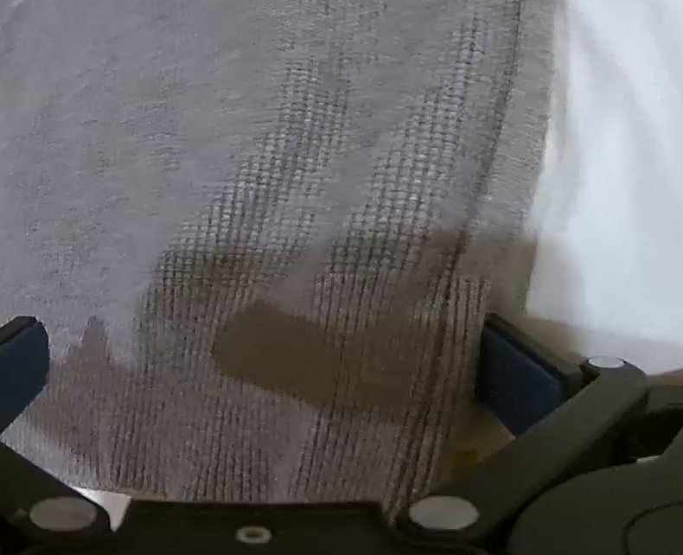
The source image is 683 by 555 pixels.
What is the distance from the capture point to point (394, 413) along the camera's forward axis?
135mm

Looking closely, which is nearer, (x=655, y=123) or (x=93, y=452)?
(x=655, y=123)

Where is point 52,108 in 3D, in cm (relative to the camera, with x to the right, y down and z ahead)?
(-10.6, -6.0, 21.3)

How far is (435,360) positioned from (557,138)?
0.055 metres

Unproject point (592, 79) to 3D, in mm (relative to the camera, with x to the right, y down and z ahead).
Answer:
(59, -43, 135)

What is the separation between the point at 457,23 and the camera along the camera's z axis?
143 millimetres

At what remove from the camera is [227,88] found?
0.582ft

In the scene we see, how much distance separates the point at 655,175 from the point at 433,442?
72mm

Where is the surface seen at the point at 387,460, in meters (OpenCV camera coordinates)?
(0.010, 0.039, 0.133)

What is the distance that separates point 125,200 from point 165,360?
2.08 inches

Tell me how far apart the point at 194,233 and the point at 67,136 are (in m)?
0.075

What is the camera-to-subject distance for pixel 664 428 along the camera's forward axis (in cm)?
8.4

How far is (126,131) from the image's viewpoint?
7.57 inches

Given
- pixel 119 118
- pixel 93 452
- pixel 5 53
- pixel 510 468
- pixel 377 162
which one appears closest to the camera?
pixel 510 468

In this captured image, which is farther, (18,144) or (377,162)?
(18,144)

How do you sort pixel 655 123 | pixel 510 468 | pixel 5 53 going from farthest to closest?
pixel 5 53 > pixel 655 123 > pixel 510 468

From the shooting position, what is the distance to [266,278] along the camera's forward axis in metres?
0.155

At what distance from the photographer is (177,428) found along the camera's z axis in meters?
0.156

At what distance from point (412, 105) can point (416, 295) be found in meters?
0.044

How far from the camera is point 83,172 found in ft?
0.644

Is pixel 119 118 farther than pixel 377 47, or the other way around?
pixel 119 118

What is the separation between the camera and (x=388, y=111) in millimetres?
149
